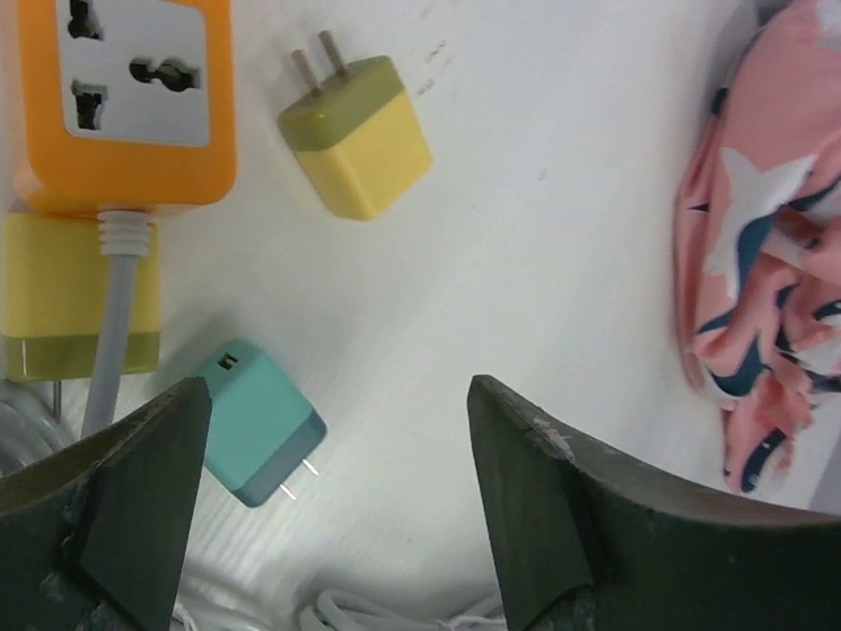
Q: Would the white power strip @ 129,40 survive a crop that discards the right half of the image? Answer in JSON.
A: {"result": "yes"}
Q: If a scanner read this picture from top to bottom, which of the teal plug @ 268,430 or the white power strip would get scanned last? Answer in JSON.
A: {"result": "the teal plug"}
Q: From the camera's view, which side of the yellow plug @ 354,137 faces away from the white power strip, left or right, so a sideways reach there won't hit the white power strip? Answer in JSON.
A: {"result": "right"}
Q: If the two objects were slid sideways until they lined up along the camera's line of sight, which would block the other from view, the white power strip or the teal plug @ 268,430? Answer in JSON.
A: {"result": "the white power strip"}
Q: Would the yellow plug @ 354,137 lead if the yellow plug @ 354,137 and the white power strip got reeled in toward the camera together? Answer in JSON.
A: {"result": "no"}
